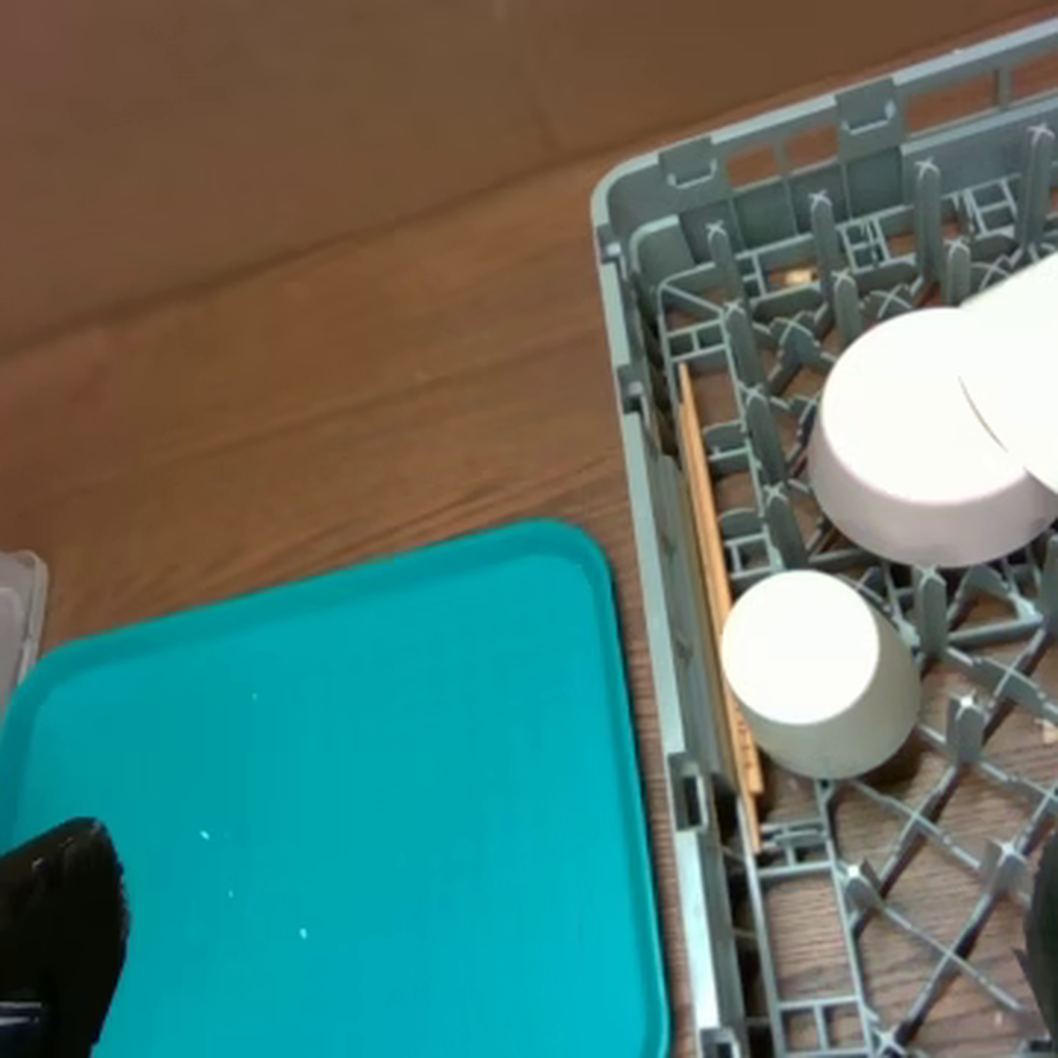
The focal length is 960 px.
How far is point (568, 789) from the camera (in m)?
0.48
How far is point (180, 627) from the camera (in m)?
0.60
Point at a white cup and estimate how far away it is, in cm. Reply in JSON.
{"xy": [812, 650], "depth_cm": 33.8}
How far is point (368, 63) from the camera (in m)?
0.61
